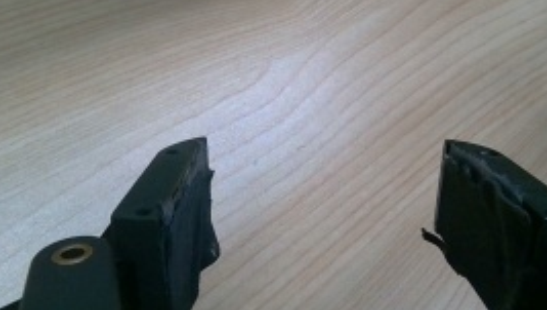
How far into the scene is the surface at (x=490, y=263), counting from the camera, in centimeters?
8.3 cm
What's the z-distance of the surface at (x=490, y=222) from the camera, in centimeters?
8.3 cm
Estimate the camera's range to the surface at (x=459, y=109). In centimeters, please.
20.9 cm
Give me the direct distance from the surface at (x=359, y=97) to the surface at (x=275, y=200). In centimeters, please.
6.3 cm
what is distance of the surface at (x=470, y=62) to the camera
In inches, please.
8.8 in
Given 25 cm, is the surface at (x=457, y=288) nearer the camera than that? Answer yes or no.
yes
